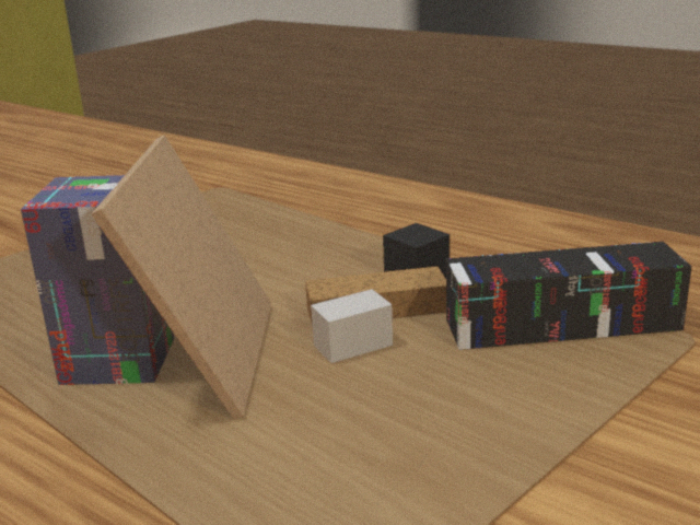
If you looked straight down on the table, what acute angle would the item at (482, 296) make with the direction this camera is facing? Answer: Around 86°.
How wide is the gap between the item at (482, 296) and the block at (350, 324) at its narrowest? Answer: Around 4.0 centimetres.
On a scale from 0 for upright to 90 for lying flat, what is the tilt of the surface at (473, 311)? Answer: Around 0°.
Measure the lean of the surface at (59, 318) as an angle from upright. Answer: Around 0°.
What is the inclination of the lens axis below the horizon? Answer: Around 24°.
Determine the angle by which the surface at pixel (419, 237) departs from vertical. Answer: Around 90°.
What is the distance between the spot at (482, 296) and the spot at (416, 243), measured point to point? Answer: Around 9.9 centimetres.
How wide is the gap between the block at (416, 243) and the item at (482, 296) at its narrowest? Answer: Around 4.8 centimetres.
